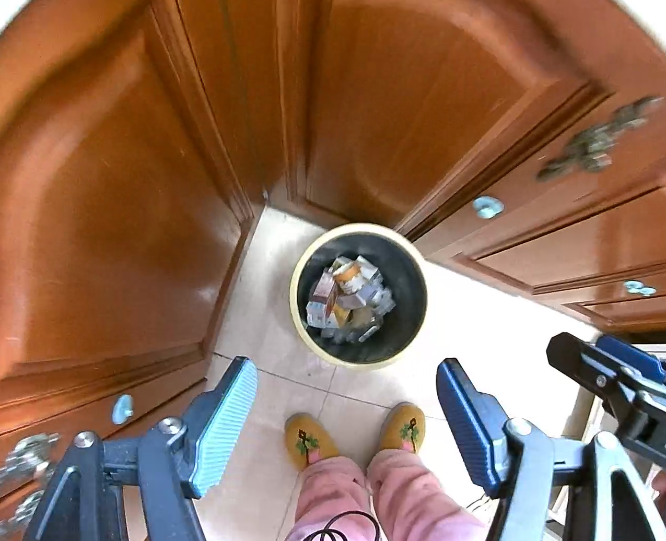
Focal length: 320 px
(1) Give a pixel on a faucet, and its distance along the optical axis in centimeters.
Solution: No faucet in view, so I can't say.
(2) Find the floor and give the pixel.
Solution: (272, 322)
(3) Tell me the distance between the camera and the spot at (539, 132). Roughly is fine. Tell me briefly.
Solution: The spot at (539, 132) sits about 26 centimetres away.
(4) Where in the image can you see any trash?
Solution: (348, 298)
